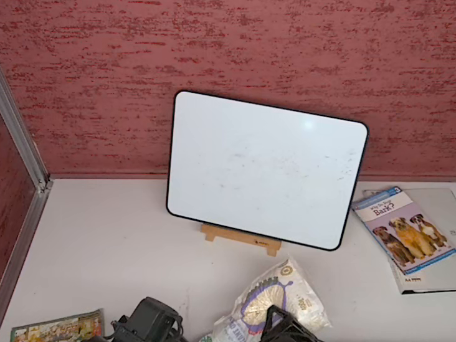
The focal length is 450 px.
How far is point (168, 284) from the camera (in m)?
1.017
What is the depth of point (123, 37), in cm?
95.8
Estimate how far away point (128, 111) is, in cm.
110.2
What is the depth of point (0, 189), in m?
1.073
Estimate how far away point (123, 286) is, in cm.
102.2
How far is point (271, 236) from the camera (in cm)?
104.5
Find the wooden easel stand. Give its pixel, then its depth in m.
(271, 246), 1.057 m
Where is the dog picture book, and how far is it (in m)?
(415, 243), 1.075 m
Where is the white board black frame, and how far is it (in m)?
(290, 175), 0.983 m
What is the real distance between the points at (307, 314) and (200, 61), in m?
0.601
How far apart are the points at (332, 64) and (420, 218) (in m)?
0.434
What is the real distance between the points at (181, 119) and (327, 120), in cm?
30.8
